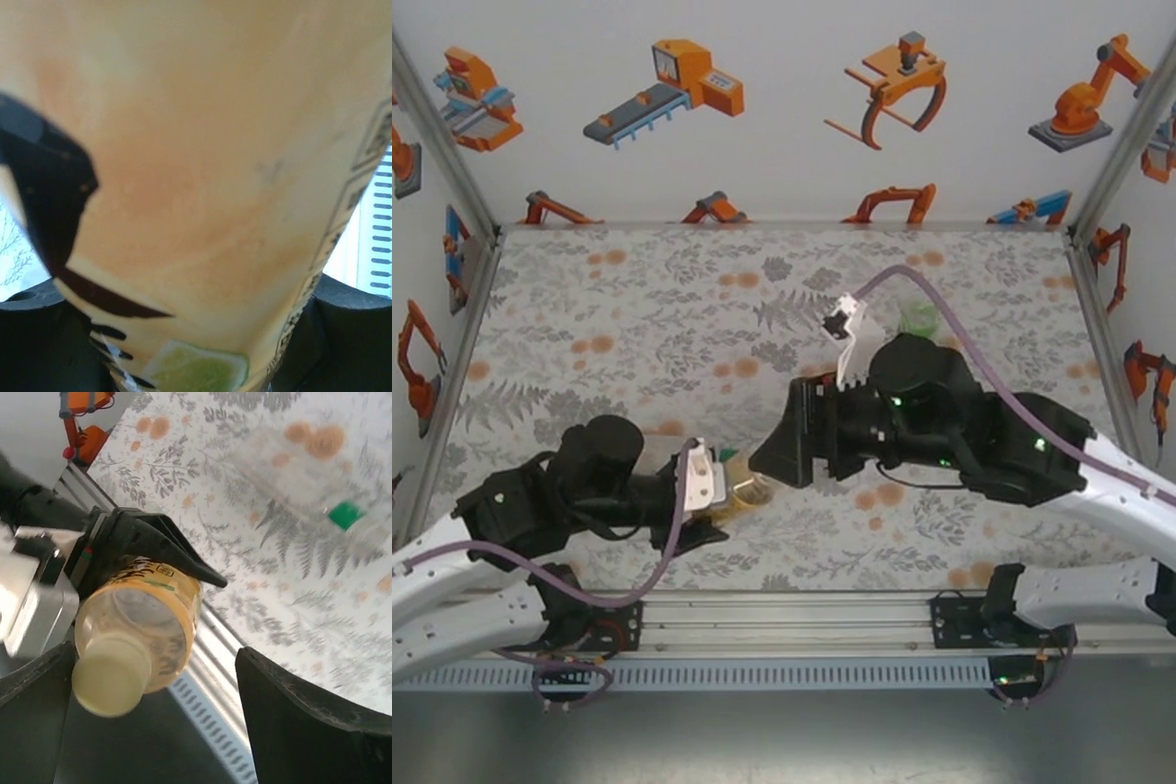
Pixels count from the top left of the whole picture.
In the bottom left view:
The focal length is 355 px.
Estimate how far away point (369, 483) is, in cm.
41.0
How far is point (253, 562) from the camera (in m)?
0.482
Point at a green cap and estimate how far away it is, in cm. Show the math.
Location: (345, 513)
Edge pixels: (335, 524), (356, 505)
Apparent size = √((356 − 335)² + (524 − 505)²) = 28 px
Real size ≈ 2.9 cm
Depth = focal length × real size ÷ apparent size = 355 × 2.9 ÷ 28 = 36.8 cm
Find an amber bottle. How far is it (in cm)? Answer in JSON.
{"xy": [149, 618], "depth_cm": 17.1}
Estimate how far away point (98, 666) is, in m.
0.137
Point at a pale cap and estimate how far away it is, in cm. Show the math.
Location: (108, 680)
Edge pixels: (98, 715), (125, 633)
Apparent size = √((125 − 98)² + (715 − 633)²) = 86 px
Real size ≈ 3.5 cm
Depth = focal length × real size ÷ apparent size = 355 × 3.5 ÷ 86 = 14.4 cm
